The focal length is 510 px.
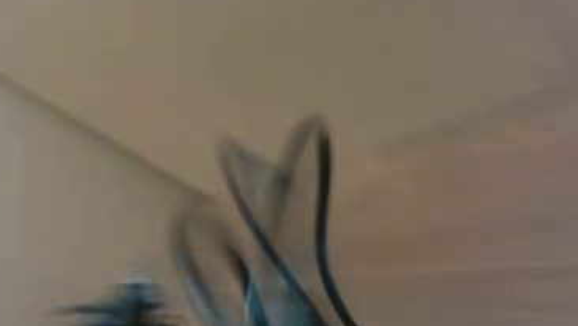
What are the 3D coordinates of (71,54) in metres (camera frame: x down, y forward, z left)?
(-0.148, 0.664, 0.298)

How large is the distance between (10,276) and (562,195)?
0.83m

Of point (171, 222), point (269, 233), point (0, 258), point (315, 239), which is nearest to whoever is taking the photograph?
point (315, 239)

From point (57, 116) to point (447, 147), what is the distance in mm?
714

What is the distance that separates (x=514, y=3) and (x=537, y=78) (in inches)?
3.69

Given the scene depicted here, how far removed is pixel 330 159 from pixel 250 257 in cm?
20.1

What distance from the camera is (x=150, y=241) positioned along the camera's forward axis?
999mm

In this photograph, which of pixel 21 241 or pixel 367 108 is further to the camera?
pixel 21 241

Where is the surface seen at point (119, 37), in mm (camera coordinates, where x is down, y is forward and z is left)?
(-153, 596, 207)

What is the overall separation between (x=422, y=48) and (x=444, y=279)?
0.21m

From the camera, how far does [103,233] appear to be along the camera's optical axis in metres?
0.95

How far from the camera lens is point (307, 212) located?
717 millimetres

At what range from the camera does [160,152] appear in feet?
2.85

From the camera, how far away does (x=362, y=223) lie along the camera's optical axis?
61.7 centimetres

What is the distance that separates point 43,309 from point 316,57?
0.67 metres

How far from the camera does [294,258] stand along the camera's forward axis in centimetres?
69.2

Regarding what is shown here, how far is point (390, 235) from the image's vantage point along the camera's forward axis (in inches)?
22.52

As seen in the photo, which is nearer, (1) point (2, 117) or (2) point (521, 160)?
(2) point (521, 160)

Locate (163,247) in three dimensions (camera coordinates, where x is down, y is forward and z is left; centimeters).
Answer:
(16.7, 101.1, 25.0)

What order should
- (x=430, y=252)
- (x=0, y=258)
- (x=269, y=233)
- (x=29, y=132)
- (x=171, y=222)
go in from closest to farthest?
(x=430, y=252), (x=269, y=233), (x=0, y=258), (x=29, y=132), (x=171, y=222)

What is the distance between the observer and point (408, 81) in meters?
0.53

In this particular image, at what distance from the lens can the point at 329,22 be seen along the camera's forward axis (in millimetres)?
487

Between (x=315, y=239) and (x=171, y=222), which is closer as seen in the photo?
(x=315, y=239)
